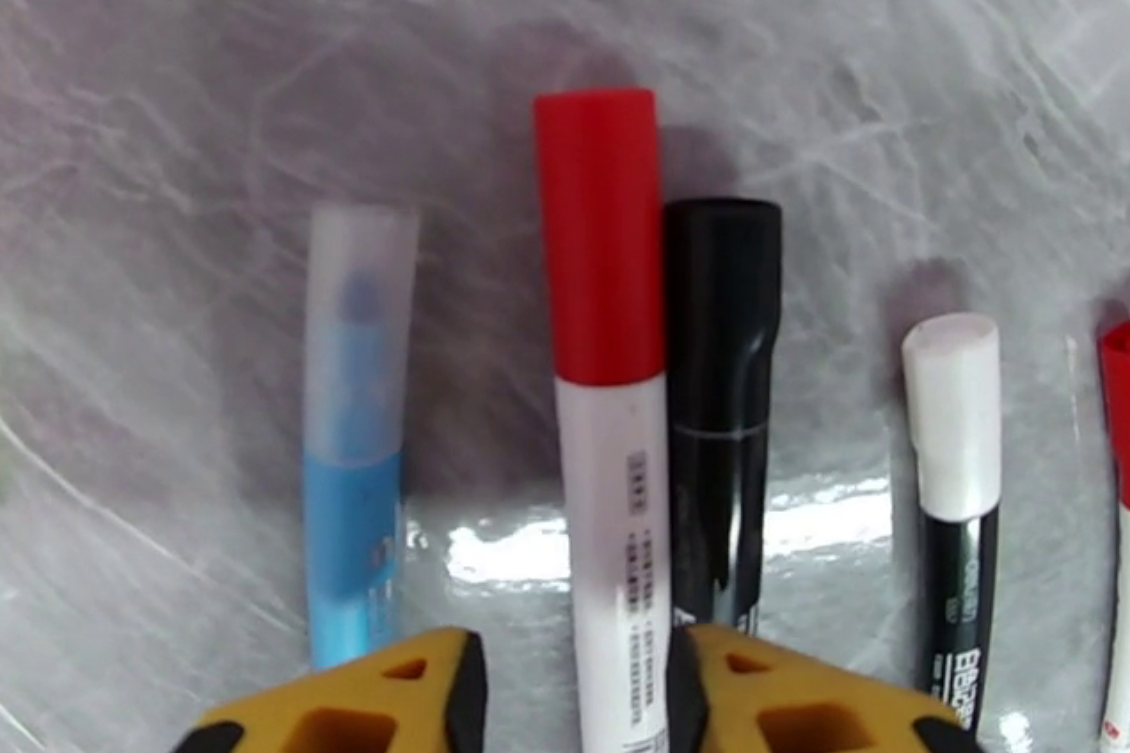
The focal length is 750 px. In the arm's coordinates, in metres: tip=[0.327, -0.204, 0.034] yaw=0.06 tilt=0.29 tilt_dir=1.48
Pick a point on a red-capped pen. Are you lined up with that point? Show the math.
Red-capped pen: at (613, 475)
Where the gripper would land: (593, 594)
Gap right in the image ~ 0.003 m
Gap up in the image ~ 0.020 m
Image right, in the arm's axes = (cos(yaw), sin(yaw)) = (cos(0.06), sin(0.06)) = (0.998, 0.060)
Image up, in the arm's axes = (-sin(yaw), cos(yaw)) = (-0.060, 0.998)
Move = gap right * image right + gap up * image up = 0.003 * (0.998, 0.060) + 0.020 * (-0.060, 0.998) = (0.002, 0.020) m
New position = tip + move = (0.327, -0.204) + (0.002, 0.020) = (0.329, -0.184) m
Length of the move = sqrt(0.002**2 + 0.020**2) = 0.02010 m
Lined up (within 0.02 m)? 0.02010 >= 0.02, so no
